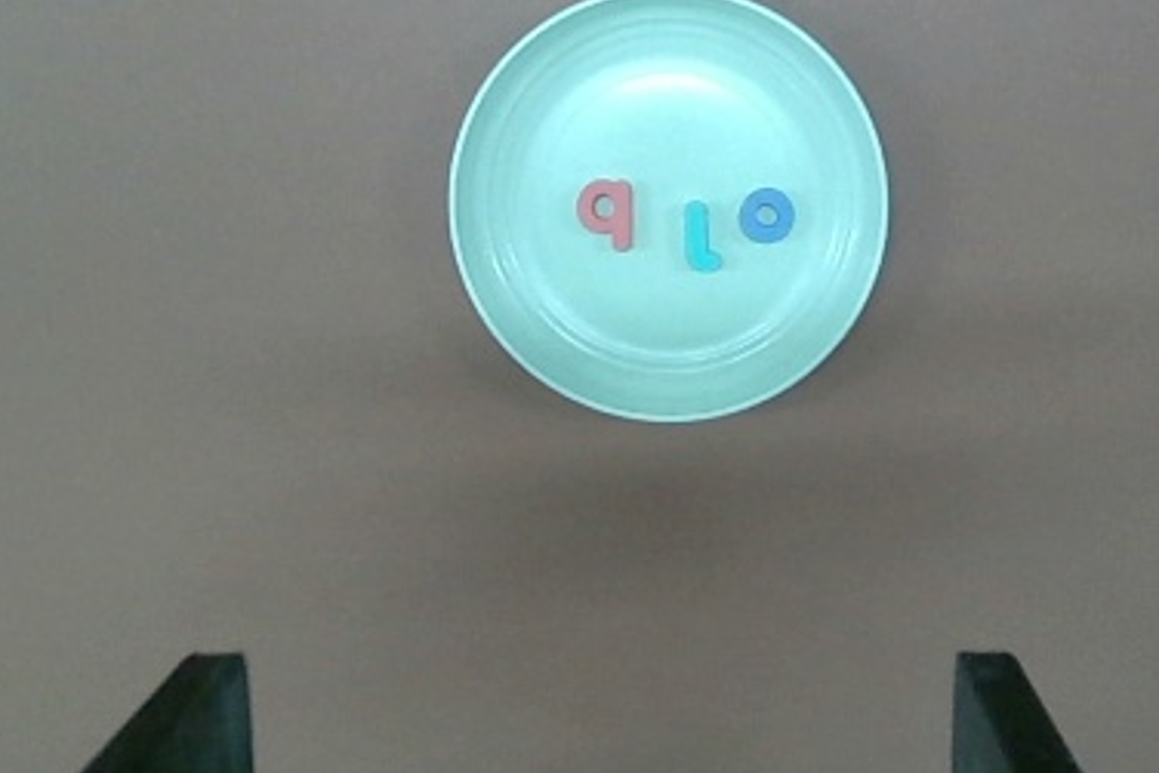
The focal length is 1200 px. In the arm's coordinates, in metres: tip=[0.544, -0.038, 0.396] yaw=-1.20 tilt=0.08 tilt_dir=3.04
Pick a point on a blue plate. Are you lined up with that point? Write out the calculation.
Blue plate: pixel (667, 198)
Going straight down, the gripper lands at: (690, 228)
Gap right in the image ≈ -0.011 m
Gap up in the image ≈ 0.014 m
Image right, in the arm's axes = (cos(yaw), sin(yaw)) = (cos(-1.20), sin(-1.20)) = (0.362, -0.932)
Image up, in the arm's axes = (-sin(yaw), cos(yaw)) = (0.932, 0.362)
Move = gap right × image right + gap up × image up = -0.011 × (0.362, -0.932) + 0.014 × (0.932, 0.362) = (0.009, 0.015) m
Target = tip + move = (0.544, -0.038) + (0.009, 0.015) = (0.553, -0.023) m
Length of the move = √(0.009² + 0.015²) = 0.017 m
Lined up (within 0.02 m)? 0.017 < 0.02, so yes
